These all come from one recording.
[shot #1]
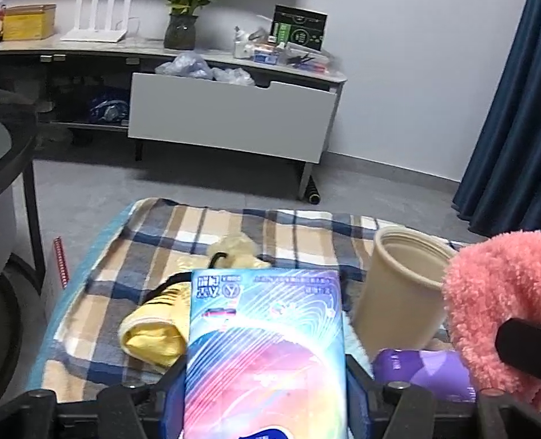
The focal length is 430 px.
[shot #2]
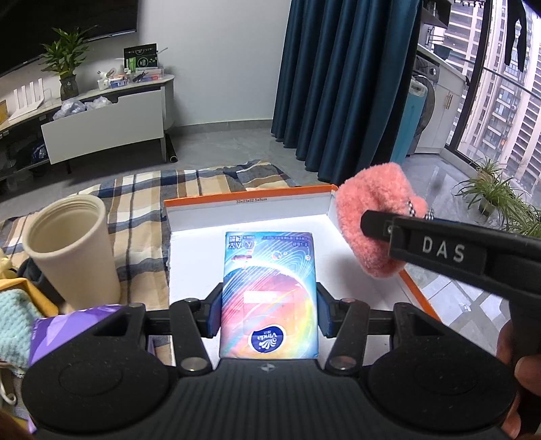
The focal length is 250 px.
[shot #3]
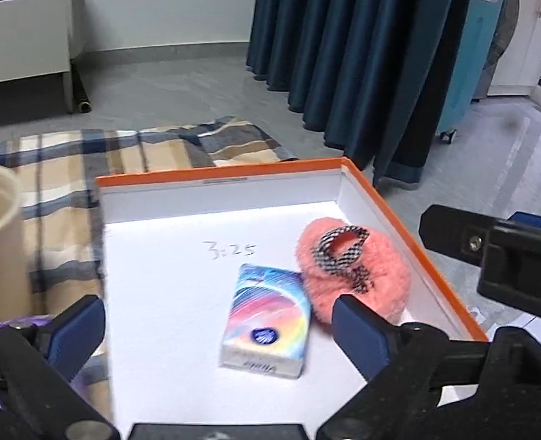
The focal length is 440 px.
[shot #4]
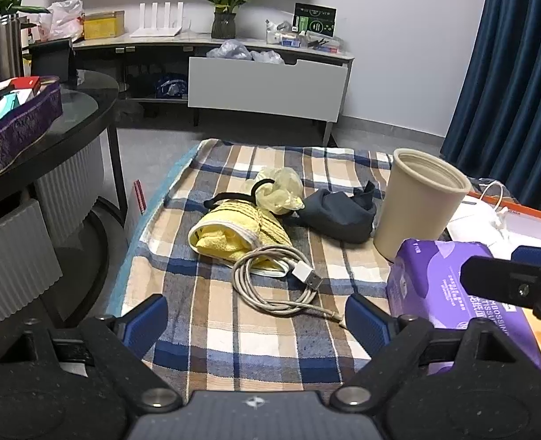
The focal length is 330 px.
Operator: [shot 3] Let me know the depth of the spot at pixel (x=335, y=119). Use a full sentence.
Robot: The camera sees the spot at pixel (x=335, y=119) at a depth of 1236 mm.
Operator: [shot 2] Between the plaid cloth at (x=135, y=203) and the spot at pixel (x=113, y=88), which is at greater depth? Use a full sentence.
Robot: As for the plaid cloth at (x=135, y=203) and the spot at pixel (x=113, y=88), the farther away is the spot at pixel (x=113, y=88).
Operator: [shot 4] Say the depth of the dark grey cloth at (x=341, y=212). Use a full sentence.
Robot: The range from the camera to the dark grey cloth at (x=341, y=212) is 326 mm.
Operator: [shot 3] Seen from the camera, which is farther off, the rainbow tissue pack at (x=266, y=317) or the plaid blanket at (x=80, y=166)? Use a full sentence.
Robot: Of the rainbow tissue pack at (x=266, y=317) and the plaid blanket at (x=80, y=166), the camera is farther from the plaid blanket.
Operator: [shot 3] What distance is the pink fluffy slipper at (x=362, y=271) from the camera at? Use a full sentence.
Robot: Along the camera's viewing axis, the pink fluffy slipper at (x=362, y=271) is 285 mm out.
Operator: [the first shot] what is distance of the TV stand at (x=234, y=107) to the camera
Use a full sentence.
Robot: From where the picture was taken, the TV stand at (x=234, y=107) is about 1210 mm away.
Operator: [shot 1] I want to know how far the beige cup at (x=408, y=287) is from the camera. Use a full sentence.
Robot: The image puts the beige cup at (x=408, y=287) at a depth of 289 mm.
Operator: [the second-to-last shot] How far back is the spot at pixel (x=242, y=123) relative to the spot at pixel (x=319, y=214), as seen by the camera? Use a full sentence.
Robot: The extra depth of the spot at pixel (x=242, y=123) over the spot at pixel (x=319, y=214) is 83 mm.
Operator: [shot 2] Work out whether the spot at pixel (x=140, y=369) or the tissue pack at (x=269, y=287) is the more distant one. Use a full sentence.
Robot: Comparing how far the spot at pixel (x=140, y=369) and the tissue pack at (x=269, y=287) are from the camera, the farther is the tissue pack at (x=269, y=287).
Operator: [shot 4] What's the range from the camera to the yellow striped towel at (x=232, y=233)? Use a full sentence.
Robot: Looking through the camera, the yellow striped towel at (x=232, y=233) is about 285 mm away.
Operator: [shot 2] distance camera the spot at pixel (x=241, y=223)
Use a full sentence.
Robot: The estimated depth of the spot at pixel (x=241, y=223) from the camera is 325 mm.
